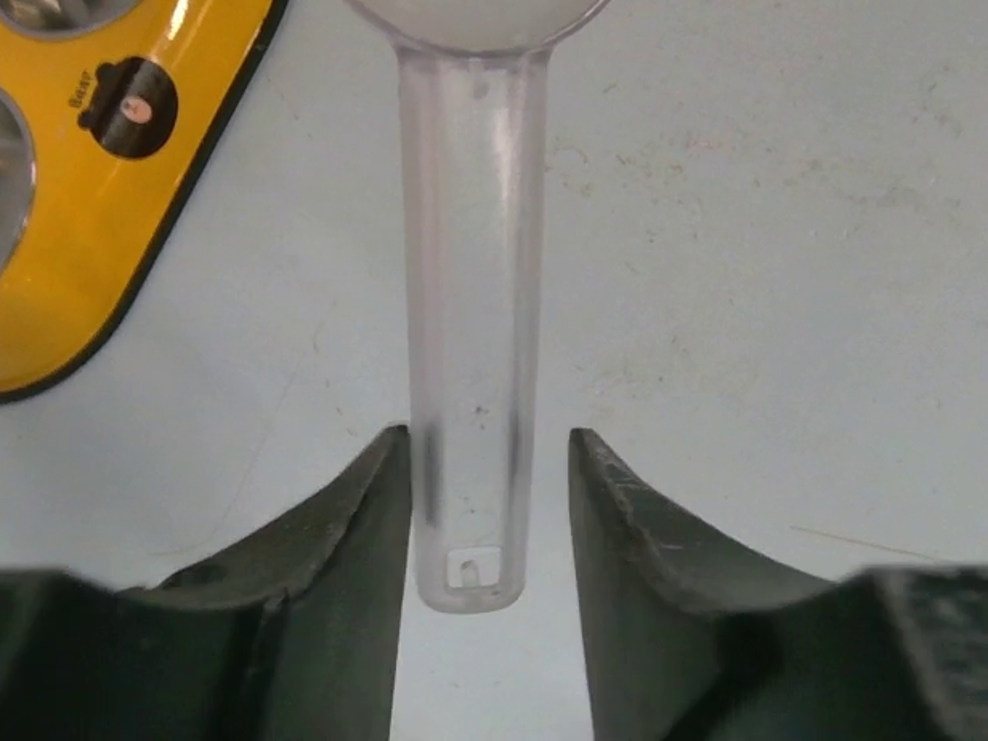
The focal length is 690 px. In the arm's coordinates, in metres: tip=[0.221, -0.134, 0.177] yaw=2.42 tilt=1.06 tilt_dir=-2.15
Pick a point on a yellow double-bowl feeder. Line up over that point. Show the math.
Yellow double-bowl feeder: pixel (64, 82)
Spot straight below the gripper: (485, 439)
Error right in the image ≈ -0.260 m
Error up in the image ≈ 0.194 m
Image right, in the arm's axes = (cos(yaw), sin(yaw)) = (cos(2.42), sin(2.42)) = (-0.751, 0.661)
Image up, in the arm's axes = (-sin(yaw), cos(yaw)) = (-0.661, -0.751)
Move = error right · image right + error up · image up = -0.260 · (-0.751, 0.661) + 0.194 · (-0.661, -0.751) = (0.067, -0.318) m
New position = tip + move = (0.221, -0.134) + (0.067, -0.318) = (0.288, -0.452) m
Length of the move = √(0.067² + (-0.318)²) = 0.325 m
Lined up before moving (within 0.02 m)? 0.325 ≥ 0.02, so no
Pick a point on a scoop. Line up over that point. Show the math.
Scoop: pixel (475, 26)
Spot straight below the gripper: (485, 439)
Error right in the image ≈ 0.013 m
Error up in the image ≈ 0.062 m
Image right, in the arm's axes = (cos(yaw), sin(yaw)) = (cos(2.42), sin(2.42)) = (-0.751, 0.661)
Image up, in the arm's axes = (-sin(yaw), cos(yaw)) = (-0.661, -0.751)
Move = error right · image right + error up · image up = 0.013 · (-0.751, 0.661) + 0.062 · (-0.661, -0.751) = (-0.051, -0.038) m
New position = tip + move = (0.221, -0.134) + (-0.051, -0.038) = (0.170, -0.172) m
Length of the move = √((-0.051)² + (-0.038)²) = 0.064 m
Lined up before moving (within 0.02 m)? 0.064 ≥ 0.02, so no
